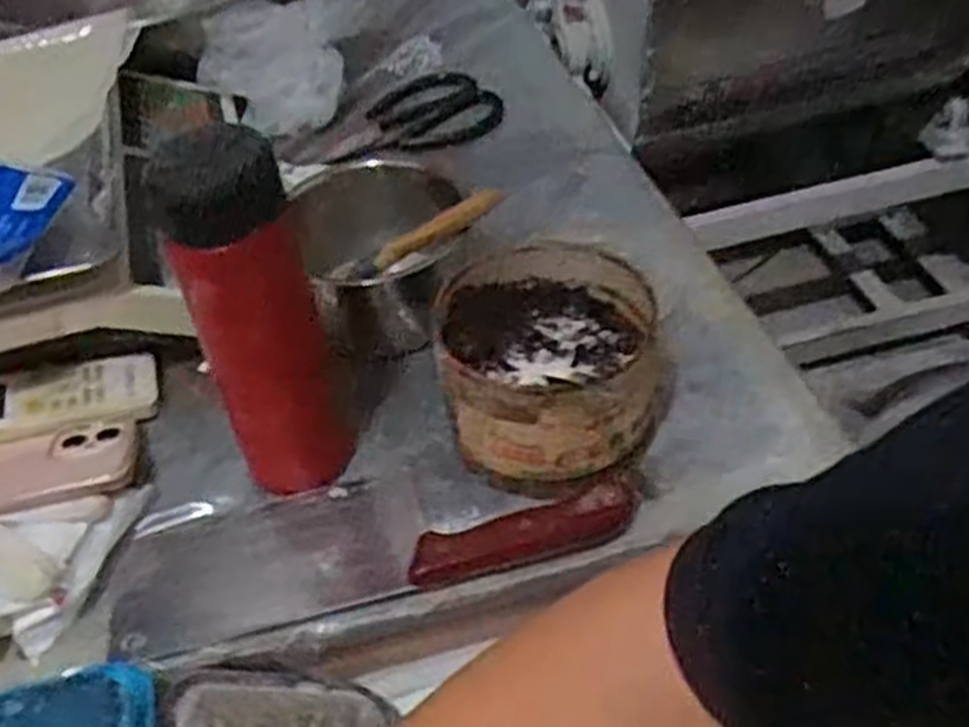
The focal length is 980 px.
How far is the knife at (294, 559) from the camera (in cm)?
54.0
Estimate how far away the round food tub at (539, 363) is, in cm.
56.2
